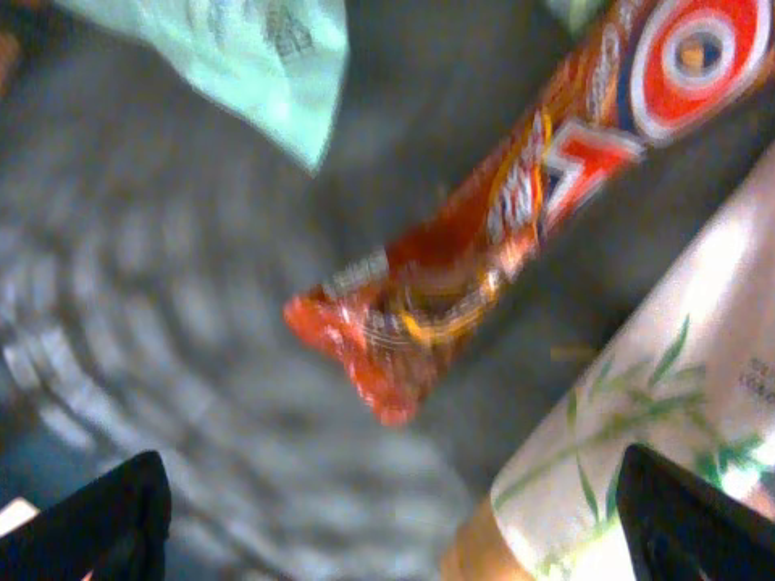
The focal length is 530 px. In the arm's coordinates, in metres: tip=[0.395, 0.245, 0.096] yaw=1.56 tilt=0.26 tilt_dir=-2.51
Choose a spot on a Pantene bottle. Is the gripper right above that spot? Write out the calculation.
Pantene bottle: pixel (770, 328)
Where the gripper would land: (420, 377)
Gap right in the picture ~ 0.075 m
Gap up in the picture ~ 0.023 m
Picture right, in the arm's axes = (cos(yaw), sin(yaw)) = (cos(1.56), sin(1.56)) = (0.011, 1.000)
Picture up, in the arm's axes = (-sin(yaw), cos(yaw)) = (-1.000, 0.011)
Move = gap right * picture right + gap up * picture up = 0.075 * (0.011, 1.000) + 0.023 * (-1.000, 0.011) = (-0.022, 0.075) m
Goal = tip + move = (0.395, 0.245) + (-0.022, 0.075) = (0.373, 0.320) m
Distance to move = sqrt((-0.022)**2 + 0.075**2) = 0.078 m
Lined up (within 0.02 m)? 0.078 >= 0.02, so no
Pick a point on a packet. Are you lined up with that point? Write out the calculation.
Packet: pixel (677, 55)
Where the gripper would land: (420, 377)
Gap right in the picture ~ 0.049 m
Gap up in the picture ~ 0.076 m
Picture right, in the arm's axes = (cos(yaw), sin(yaw)) = (cos(1.56), sin(1.56)) = (0.011, 1.000)
Picture up, in the arm's axes = (-sin(yaw), cos(yaw)) = (-1.000, 0.011)
Move = gap right * picture right + gap up * picture up = 0.049 * (0.011, 1.000) + 0.076 * (-1.000, 0.011) = (-0.075, 0.050) m
Goal = tip + move = (0.395, 0.245) + (-0.075, 0.050) = (0.320, 0.295) m
Distance to move = sqrt((-0.075)**2 + 0.050**2) = 0.090 m
Lined up (within 0.02 m)? 0.090 >= 0.02, so no
